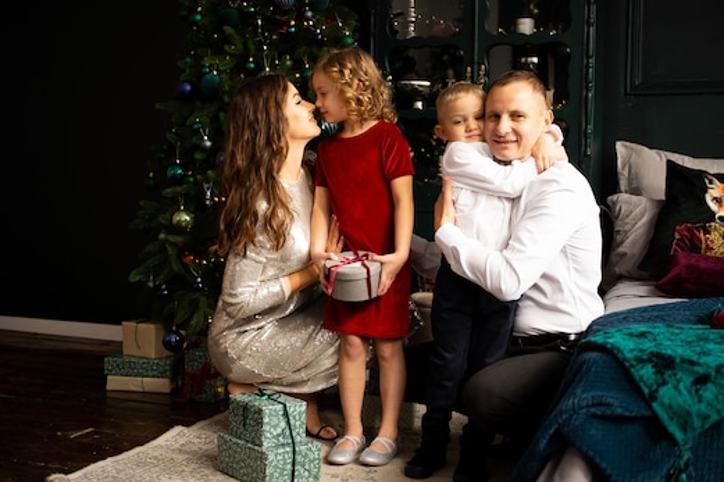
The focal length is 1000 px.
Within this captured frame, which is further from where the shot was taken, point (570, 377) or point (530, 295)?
point (530, 295)

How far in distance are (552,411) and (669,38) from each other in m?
2.61

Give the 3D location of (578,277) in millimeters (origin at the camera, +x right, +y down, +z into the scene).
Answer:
(605, 101, 2791)

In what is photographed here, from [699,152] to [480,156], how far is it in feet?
5.92

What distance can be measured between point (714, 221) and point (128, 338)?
94.4 inches

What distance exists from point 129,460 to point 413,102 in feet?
7.07

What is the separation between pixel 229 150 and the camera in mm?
3361

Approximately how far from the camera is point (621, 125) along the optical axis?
4.42m

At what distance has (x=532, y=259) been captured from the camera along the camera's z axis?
2629 mm

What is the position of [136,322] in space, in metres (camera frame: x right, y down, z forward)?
(-0.95, 0.34, 4.23)

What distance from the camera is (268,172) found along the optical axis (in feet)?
10.9

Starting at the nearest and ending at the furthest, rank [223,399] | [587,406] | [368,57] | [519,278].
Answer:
[587,406] → [519,278] → [368,57] → [223,399]

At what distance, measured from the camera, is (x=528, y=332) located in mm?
2825

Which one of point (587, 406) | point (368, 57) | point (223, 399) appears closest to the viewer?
point (587, 406)

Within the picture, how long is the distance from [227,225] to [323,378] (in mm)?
614

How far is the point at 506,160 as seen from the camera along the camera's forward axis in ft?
9.32

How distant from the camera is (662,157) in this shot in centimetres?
405

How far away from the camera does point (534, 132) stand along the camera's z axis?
9.21 feet

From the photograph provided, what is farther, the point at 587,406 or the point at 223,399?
the point at 223,399

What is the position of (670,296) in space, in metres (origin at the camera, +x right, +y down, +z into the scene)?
(1.03, 0.19, 3.35)

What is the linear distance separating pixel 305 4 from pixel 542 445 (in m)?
2.58

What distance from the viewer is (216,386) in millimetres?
4023

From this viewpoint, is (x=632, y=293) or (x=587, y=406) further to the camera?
(x=632, y=293)
